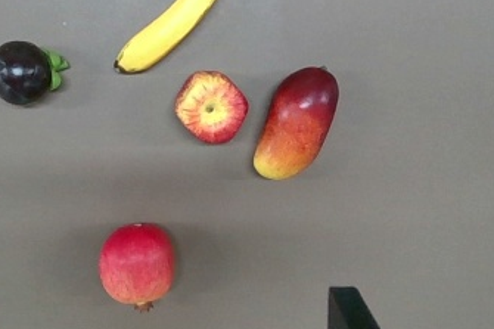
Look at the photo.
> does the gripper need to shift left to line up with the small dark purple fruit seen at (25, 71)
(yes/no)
yes
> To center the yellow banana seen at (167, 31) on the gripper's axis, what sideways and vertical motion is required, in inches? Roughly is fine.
To line the gripper up with the yellow banana seen at (167, 31) in its own frame, it should move 1 in to the left and 3 in up.
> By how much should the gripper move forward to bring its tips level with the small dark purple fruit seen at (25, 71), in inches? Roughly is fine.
The small dark purple fruit seen at (25, 71) is 15 in ahead.
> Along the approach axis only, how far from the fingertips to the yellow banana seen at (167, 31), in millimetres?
403 mm or so.
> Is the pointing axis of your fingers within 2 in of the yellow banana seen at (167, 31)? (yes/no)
no
